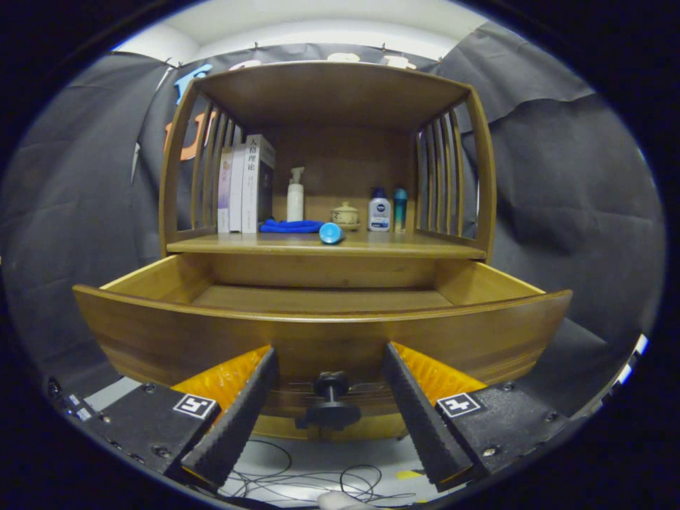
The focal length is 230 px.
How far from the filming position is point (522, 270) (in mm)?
637

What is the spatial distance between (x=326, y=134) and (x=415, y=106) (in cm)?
28.9

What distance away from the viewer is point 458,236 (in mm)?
428

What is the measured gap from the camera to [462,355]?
0.15 metres

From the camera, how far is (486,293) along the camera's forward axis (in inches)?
11.45

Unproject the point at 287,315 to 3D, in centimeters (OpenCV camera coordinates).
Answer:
(-3.3, 4.3, 13.6)

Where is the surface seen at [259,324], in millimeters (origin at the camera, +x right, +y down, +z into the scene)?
(-51, 51, 132)

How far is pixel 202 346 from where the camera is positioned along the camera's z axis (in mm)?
132

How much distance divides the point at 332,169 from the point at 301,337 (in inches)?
23.38

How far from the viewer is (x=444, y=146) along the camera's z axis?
0.44 meters

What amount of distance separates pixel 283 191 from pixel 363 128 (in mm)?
329

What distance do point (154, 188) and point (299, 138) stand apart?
0.79 metres

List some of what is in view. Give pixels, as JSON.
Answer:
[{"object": "knob", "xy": [330, 399]}, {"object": "blue cloth", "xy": [291, 226]}]

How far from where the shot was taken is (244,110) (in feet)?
1.39

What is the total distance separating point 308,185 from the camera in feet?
2.04

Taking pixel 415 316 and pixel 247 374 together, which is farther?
pixel 415 316

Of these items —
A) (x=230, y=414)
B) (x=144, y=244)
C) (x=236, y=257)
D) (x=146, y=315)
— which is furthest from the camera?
(x=144, y=244)

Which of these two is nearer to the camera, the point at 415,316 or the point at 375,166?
the point at 415,316
